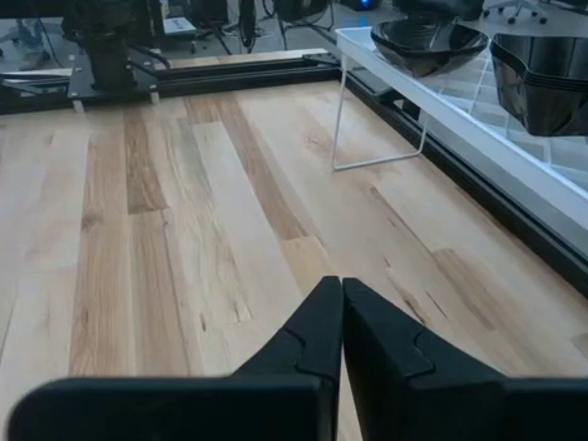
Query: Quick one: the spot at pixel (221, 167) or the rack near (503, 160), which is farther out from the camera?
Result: the spot at pixel (221, 167)
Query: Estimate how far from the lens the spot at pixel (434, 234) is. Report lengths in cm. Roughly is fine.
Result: ~40 cm
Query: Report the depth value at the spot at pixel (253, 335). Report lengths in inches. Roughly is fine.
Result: ~12 in
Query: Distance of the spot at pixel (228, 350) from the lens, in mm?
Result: ~295 mm
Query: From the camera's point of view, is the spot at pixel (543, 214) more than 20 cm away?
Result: yes
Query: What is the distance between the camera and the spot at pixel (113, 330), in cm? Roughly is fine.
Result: ~31 cm
